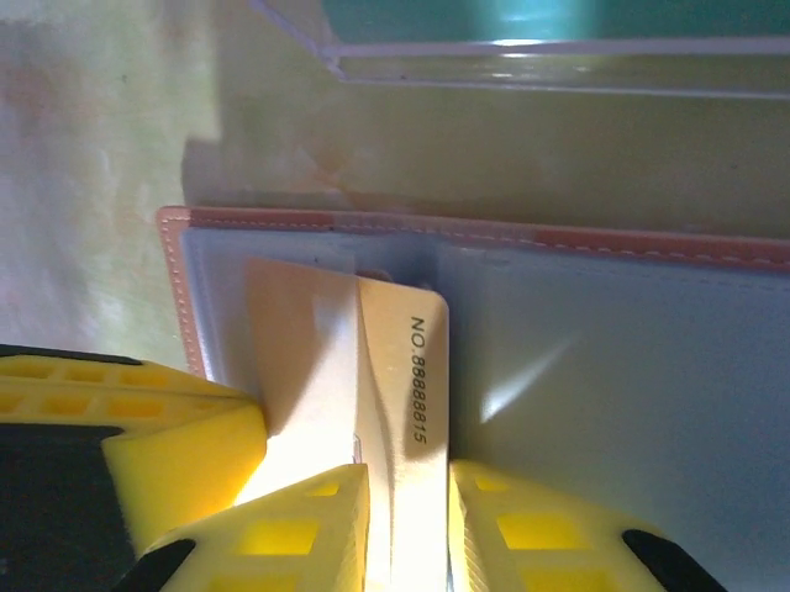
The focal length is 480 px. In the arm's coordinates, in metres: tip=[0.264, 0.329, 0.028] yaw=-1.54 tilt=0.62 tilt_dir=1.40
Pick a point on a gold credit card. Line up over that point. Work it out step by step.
Gold credit card: pixel (349, 345)
Going straight down, the gripper lands at: (417, 474)
Gap right in the image ≈ -0.014 m
Gap up in the image ≈ 0.024 m
Image right, in the arm's axes = (cos(yaw), sin(yaw)) = (cos(-1.54), sin(-1.54)) = (0.031, -1.000)
Image up, in the arm's axes = (-sin(yaw), cos(yaw)) = (1.000, 0.031)
Move = gap right × image right + gap up × image up = -0.014 × (0.031, -1.000) + 0.024 × (1.000, 0.031) = (0.024, 0.015) m
Goal = tip + move = (0.264, 0.329) + (0.024, 0.015) = (0.288, 0.344) m
Distance to move = √(0.024² + 0.015²) = 0.028 m
Lined up to begin with (within 0.02 m)? 0.028 ≥ 0.02, so no
